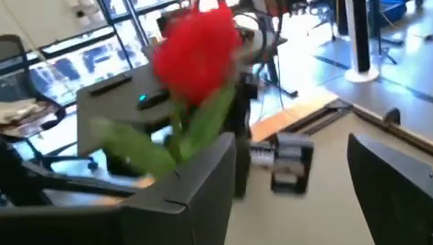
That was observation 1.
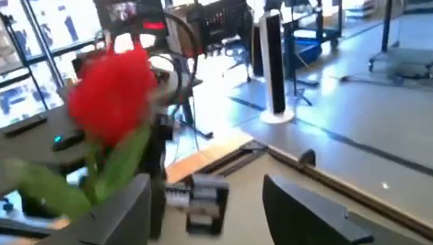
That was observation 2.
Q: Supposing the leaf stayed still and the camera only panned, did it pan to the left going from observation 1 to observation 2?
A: No
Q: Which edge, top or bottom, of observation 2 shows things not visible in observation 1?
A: Top
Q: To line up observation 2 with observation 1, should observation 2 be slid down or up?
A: Up
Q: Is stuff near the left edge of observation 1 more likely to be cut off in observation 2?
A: Yes
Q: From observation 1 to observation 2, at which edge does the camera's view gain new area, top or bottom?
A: Top
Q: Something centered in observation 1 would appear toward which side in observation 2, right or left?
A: Left
